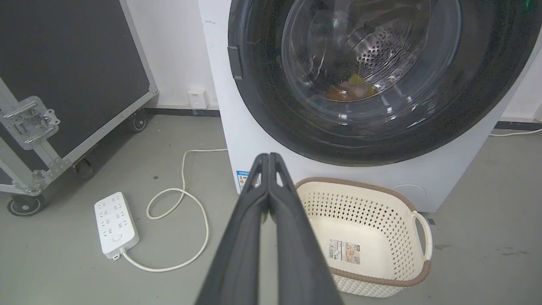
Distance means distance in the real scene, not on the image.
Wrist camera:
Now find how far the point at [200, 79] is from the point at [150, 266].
85.5 cm
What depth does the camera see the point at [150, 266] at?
58.0 cm
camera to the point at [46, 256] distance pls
61.1 cm
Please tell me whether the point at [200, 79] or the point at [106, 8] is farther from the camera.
the point at [200, 79]
